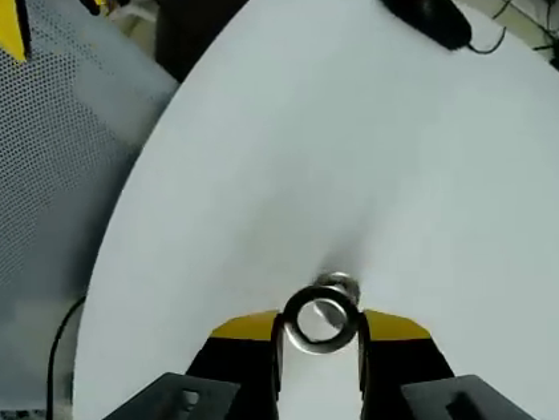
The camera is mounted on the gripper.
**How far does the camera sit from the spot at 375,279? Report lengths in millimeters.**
212 millimeters

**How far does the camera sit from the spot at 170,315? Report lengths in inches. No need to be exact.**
9 inches

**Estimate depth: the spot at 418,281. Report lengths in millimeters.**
207 millimeters

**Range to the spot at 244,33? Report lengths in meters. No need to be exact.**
0.25 meters

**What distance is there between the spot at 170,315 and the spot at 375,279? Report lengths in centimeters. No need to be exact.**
18 centimeters

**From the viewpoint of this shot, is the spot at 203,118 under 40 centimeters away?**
yes

